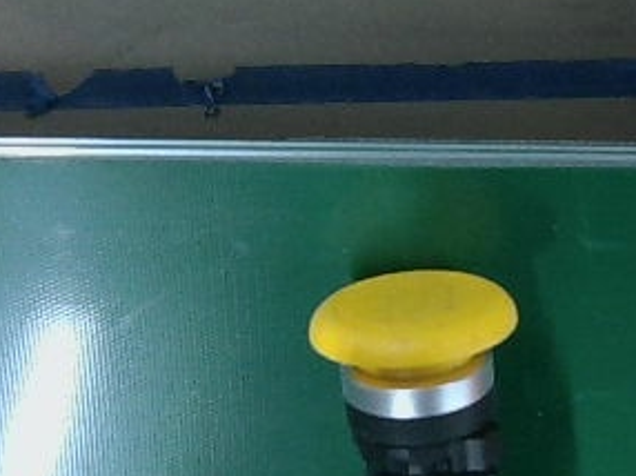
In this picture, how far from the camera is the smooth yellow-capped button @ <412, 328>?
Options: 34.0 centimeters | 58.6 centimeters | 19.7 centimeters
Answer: 19.7 centimeters
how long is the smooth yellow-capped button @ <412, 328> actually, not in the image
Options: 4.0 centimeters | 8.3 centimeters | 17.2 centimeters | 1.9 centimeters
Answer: 4.0 centimeters
